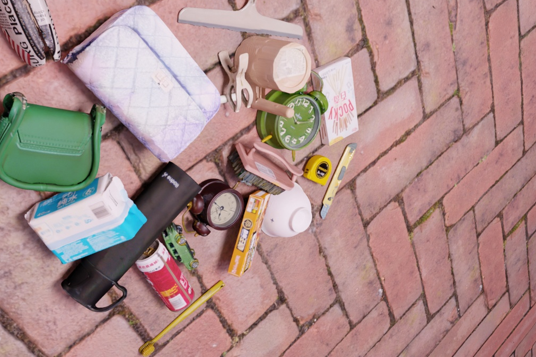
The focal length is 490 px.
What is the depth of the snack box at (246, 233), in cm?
89.2
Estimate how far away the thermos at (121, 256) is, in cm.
74.7
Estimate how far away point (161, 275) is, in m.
0.786
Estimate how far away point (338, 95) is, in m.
0.943
